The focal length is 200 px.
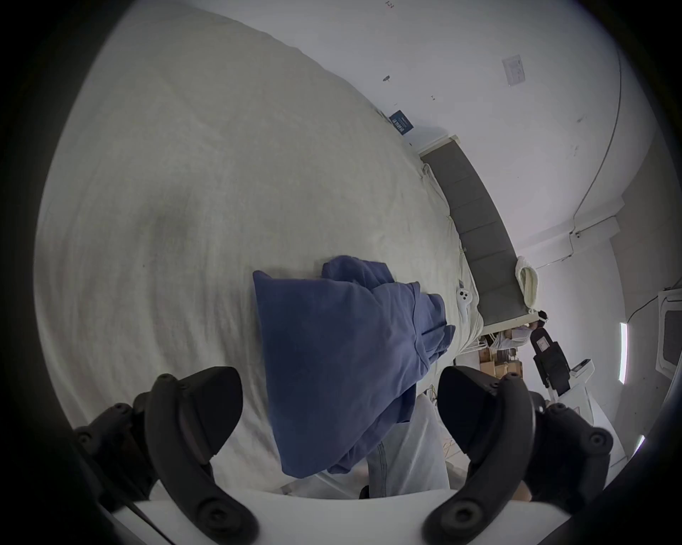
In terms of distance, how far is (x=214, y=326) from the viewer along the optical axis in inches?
4.51

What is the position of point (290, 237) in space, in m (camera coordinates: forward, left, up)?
(0.187, 0.049, 0.034)

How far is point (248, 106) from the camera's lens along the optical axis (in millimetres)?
184

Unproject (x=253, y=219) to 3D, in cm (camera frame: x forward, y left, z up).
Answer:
(16.0, 7.7, 4.7)

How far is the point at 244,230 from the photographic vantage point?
0.498ft

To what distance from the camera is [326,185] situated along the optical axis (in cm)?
25.8

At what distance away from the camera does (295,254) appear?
0.609ft

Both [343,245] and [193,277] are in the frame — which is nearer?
[193,277]

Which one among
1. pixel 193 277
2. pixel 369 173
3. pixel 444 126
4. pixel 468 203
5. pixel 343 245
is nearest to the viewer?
pixel 193 277

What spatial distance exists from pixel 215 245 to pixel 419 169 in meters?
1.022

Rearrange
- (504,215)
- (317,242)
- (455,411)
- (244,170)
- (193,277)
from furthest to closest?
1. (504,215)
2. (317,242)
3. (244,170)
4. (193,277)
5. (455,411)

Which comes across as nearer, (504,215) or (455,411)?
(455,411)

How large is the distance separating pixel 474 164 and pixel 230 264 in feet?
6.306

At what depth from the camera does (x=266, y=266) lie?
160mm

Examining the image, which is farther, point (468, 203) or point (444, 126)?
point (444, 126)

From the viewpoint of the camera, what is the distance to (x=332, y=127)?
0.335 m

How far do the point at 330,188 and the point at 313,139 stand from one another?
9.7cm

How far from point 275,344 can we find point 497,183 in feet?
7.816

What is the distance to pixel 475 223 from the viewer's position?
0.873m

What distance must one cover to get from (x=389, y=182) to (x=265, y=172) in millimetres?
361

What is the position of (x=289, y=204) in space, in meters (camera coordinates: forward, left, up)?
(0.198, 0.054, 0.072)

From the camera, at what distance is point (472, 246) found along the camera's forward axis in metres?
0.873

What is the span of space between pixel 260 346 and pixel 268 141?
22.2 centimetres
